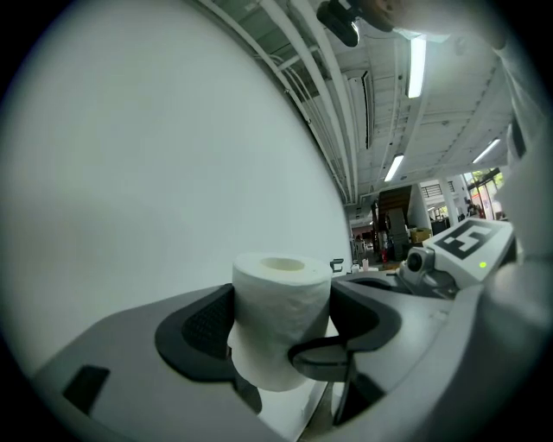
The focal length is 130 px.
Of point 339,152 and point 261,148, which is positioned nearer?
point 261,148

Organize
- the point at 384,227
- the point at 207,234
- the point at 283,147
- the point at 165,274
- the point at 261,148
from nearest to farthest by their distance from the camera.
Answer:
the point at 165,274 < the point at 207,234 < the point at 261,148 < the point at 283,147 < the point at 384,227

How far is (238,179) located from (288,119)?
3.002 feet

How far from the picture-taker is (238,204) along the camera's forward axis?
310 mm

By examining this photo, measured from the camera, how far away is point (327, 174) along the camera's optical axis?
78.97 inches

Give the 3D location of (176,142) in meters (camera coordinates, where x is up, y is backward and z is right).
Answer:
(0.151, -0.189, -0.194)

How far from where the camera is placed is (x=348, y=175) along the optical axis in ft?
8.728

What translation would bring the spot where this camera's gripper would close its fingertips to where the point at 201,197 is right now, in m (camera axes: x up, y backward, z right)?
(0.099, -0.118, -0.155)

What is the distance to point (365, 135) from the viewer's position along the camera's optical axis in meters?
1.588

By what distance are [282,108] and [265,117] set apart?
19.93 inches

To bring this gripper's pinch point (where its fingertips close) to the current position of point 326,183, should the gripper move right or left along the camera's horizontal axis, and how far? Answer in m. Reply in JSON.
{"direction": "right", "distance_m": 0.669}

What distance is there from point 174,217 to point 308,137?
1.725 m

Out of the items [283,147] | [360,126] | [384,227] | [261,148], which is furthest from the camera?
[384,227]

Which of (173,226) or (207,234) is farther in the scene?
(207,234)

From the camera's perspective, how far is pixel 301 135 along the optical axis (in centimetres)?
113.7

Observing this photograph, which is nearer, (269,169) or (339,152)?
(269,169)

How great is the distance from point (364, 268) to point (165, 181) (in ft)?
8.164

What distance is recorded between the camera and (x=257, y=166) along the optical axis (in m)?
0.416

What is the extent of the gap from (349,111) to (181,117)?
170.3cm

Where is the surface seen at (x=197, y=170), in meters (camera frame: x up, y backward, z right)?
(0.100, -0.226, -0.161)

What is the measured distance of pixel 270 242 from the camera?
0.393m

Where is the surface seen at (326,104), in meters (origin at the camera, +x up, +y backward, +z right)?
(1.213, -1.036, 0.496)

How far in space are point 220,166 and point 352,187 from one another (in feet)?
12.977

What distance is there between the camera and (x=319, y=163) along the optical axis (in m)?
1.608

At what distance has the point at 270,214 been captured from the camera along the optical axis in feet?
1.397

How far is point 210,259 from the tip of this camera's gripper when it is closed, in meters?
0.171
